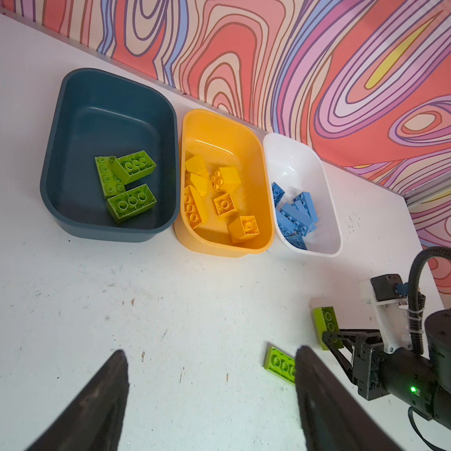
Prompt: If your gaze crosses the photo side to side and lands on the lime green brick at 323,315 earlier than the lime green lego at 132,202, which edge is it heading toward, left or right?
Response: Left

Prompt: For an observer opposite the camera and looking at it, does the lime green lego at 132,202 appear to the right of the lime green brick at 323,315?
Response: Yes

